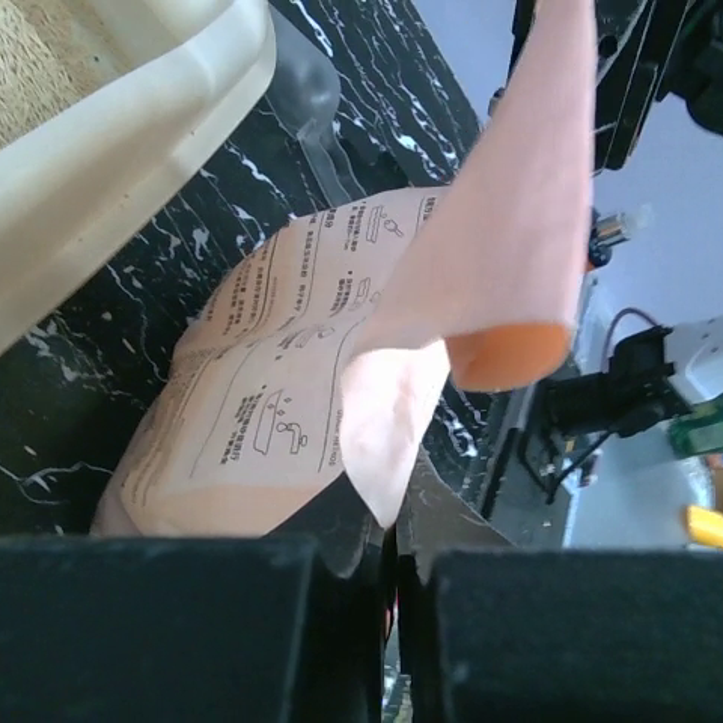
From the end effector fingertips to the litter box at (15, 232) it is five inches.
